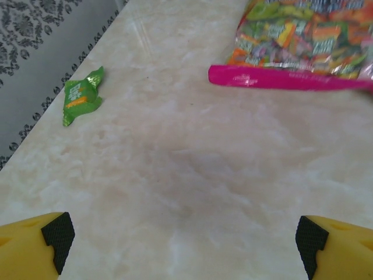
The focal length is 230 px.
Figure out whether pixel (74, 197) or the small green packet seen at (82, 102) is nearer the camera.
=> pixel (74, 197)
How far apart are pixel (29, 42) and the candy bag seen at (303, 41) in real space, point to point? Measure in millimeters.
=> 381 millimetres
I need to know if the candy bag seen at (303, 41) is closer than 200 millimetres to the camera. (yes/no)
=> no
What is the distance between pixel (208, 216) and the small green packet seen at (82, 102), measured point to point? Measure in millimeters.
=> 215 millimetres
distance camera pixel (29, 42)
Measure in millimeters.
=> 344 millimetres
